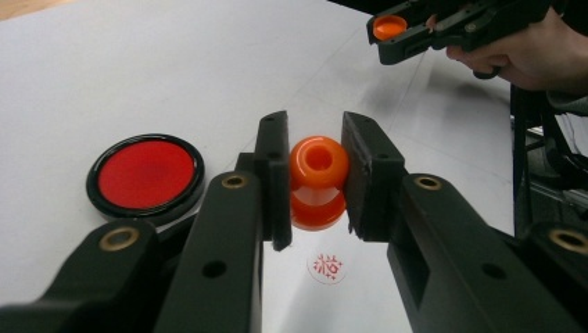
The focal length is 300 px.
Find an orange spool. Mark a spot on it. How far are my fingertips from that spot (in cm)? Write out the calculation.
Where the fingertips would meet: at (307, 153), depth: about 10.8 cm
Orange spool: at (319, 161), depth: about 10.3 cm
Ahead = object depth - fingertip depth = 10.3 - 10.8 = -0.5 cm
Right of the fingertips: about 0.4 cm
Down from the fingertips: about 0.3 cm
Total distance = sqrt(ahead^2 + right^2 + down^2) = sqrt((-0.5)^2 + 0.4^2 + 0.3^2) = 0.7 cm
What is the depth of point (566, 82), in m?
0.268
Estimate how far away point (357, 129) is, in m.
0.098
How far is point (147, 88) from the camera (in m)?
0.261
